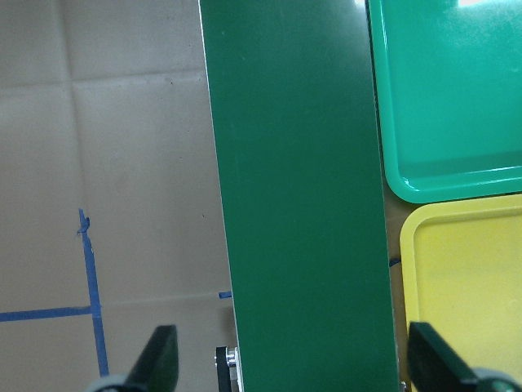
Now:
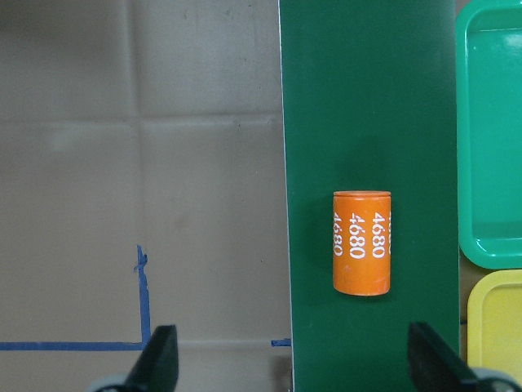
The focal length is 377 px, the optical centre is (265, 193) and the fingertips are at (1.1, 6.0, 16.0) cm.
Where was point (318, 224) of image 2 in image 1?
[248, 178]
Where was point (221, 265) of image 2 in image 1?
[164, 222]
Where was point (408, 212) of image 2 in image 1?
[331, 161]
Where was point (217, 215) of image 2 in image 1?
[156, 173]
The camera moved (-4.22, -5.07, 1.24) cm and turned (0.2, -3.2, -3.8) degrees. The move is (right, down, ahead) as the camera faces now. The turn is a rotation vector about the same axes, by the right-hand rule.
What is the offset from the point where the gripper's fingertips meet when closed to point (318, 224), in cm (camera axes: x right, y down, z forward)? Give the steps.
Same point in image 1: (248, 178)
Lens distortion: small
Corrected for the turn = (248, 178) rotated by (-0.2, 3.2, 3.8) degrees = (270, 179)
Shift in x = 270 - 318 = -48 px
Pixels from centre = 270 - 265 = 5 px
Depth = (focal length * move right - pixels from centre * move ahead) / shift = (377 * (-4.22) - 5 * 1.24) / (-48) = (-1590.94 - 6.2) / (-48) = -1597.14 / (-48) = 33.3 cm
Right of the camera = (x - centre x) * depth / focal length = (318 - 265) * 33.3 / 377 = 4.7 cm
Down from the camera = (y - centre y) * depth / focal length = (224 - 193) * 33.3 / 377 = 2.7 cm
From the fingertips = (right, down, depth) - fingertips = (4.7, 2.7, 33.3) - (1.1, 6.0, 16.0) = (3.6, -3.3, 17.3) cm
Between the fingers? no
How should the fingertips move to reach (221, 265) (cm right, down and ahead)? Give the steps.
Same point in image 1: (164, 222)
Lens distortion: small
Corrected for the turn = (164, 222) rotated by (-0.2, 3.2, 3.8) degrees = (185, 217)
Shift in y = 217 - 265 = -48 px
Pixels from centre = 217 - 193 = 24 px
Depth = (focal length * move down - pixels from centre * move ahead) / shift = (377 * (-5.07) - 24 * 1.24) / (-48) = (-1911.39 - 29.76) / (-48) = -1941.15 / (-48) = 40.4 cm
Right of the camera = (x - centre x) * depth / focal length = (221 - 265) * 40.4 / 377 = -4.7 cm
Down from the camera = (y - centre y) * depth / focal length = (265 - 193) * 40.4 / 377 = 7.7 cm
From the fingertips = (right, down, depth) - fingertips = (-4.7, 7.7, 40.4) - (1.1, 6.0, 16.0) = (-5.8, 1.7, 24.4) cm
Between the fingers? no
